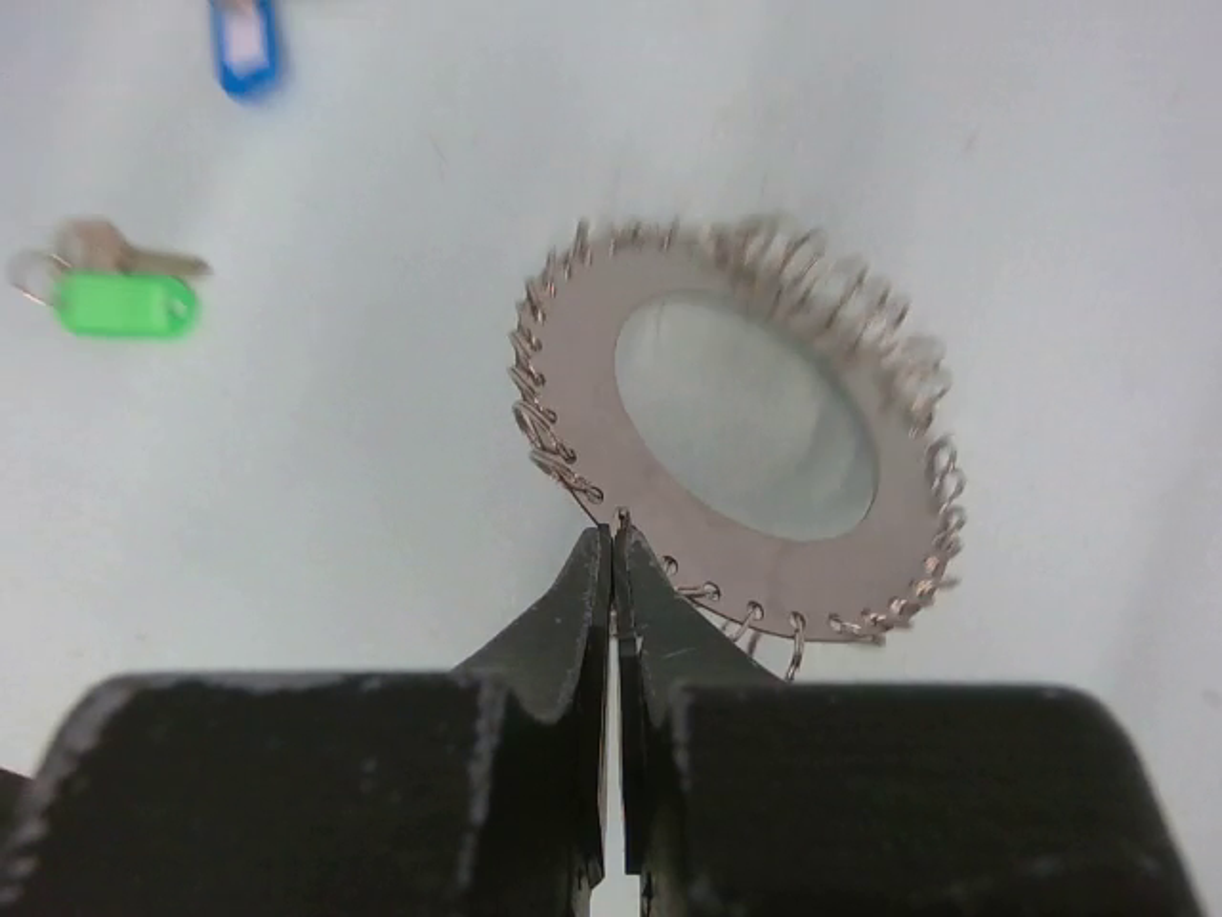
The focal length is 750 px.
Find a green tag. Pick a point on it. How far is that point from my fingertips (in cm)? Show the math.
Where the fingertips would meet: at (613, 548), depth ≈ 14.9 cm
Green tag: at (96, 304), depth ≈ 25.5 cm
Forward = object depth - fingertip depth = 25.5 - 14.9 = 10.6 cm
Right of the fingertips ≈ -17.9 cm
Down from the fingertips ≈ -7.2 cm
Straight-line distance = √(forward² + right² + down²) = √(10.6² + (-17.9)² + (-7.2)²) = 22.0 cm
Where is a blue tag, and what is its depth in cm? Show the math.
Location: (243, 29)
Edges: (213, 50), (278, 46)
Size in pixels = √((278 - 213)² + (50 - 46)²) = 65 px
Physical size ≈ 2.3 cm
Depth = focal length × physical size / size in pixels = 750 × 2.3 / 65 = 26.5 cm
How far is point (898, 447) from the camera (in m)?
0.25
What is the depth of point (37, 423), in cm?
25.7
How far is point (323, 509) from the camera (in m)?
0.26
